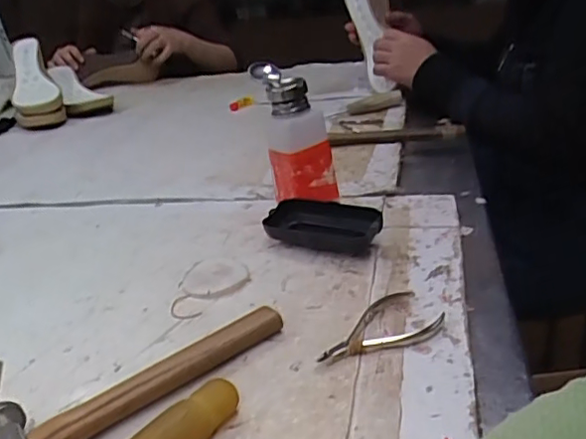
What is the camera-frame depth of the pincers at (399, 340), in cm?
40.8
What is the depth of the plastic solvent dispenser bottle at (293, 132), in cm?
58.8
